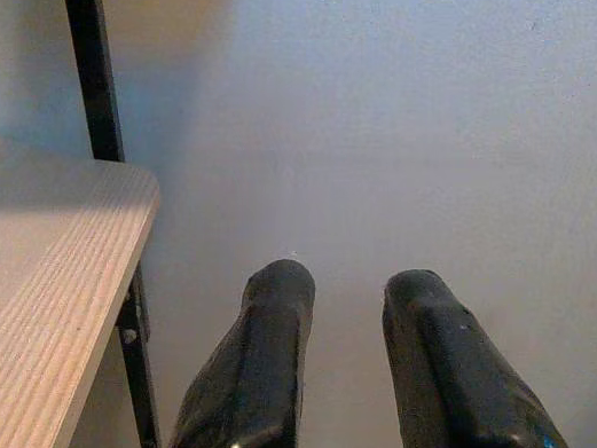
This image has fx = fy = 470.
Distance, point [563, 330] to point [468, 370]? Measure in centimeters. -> 61.7
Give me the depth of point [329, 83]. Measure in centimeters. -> 40.0
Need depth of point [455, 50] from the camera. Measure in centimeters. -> 39.4
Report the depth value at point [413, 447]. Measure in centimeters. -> 7.8
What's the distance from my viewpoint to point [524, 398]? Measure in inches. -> 2.4
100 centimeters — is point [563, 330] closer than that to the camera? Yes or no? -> yes
